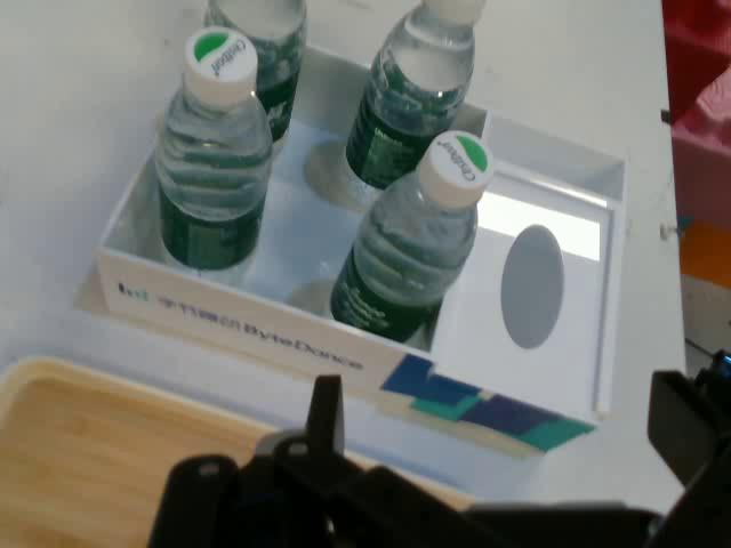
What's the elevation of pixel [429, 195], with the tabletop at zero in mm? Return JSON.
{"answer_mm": 174}
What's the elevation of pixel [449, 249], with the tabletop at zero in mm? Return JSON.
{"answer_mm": 144}
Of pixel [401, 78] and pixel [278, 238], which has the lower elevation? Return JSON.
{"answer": "pixel [278, 238]"}
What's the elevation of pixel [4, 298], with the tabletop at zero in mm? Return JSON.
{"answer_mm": 0}
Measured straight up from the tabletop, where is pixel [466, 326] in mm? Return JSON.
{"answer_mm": 74}
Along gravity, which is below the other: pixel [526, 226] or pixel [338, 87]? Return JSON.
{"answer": "pixel [338, 87]"}
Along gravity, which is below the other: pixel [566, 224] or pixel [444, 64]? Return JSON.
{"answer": "pixel [566, 224]"}
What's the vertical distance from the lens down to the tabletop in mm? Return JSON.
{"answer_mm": 422}
